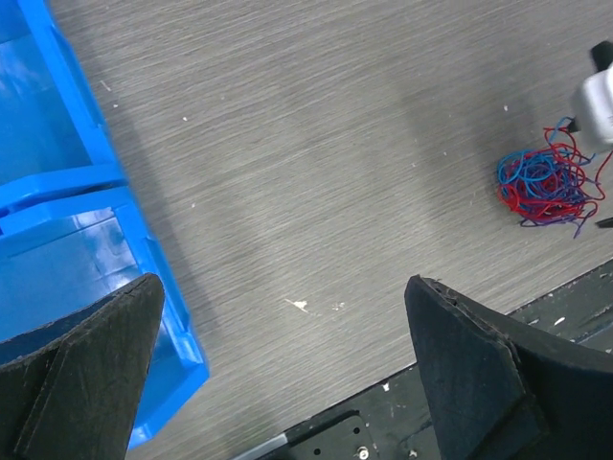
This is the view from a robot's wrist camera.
Measured in 3D, the distance from the spot at pixel <264, 182> to the blue bin at pixel <89, 182> is 0.145 m.
The blue bin at pixel <89, 182> lies at roughly 0.260 m from the camera.
In this image, the depth of the spot at pixel <478, 365> is roughly 0.093 m.
The distance from the camera to the spot at pixel <518, 18> is 0.411 m.
The distance from the camera to the spot at pixel <442, 418> is 0.115 m.
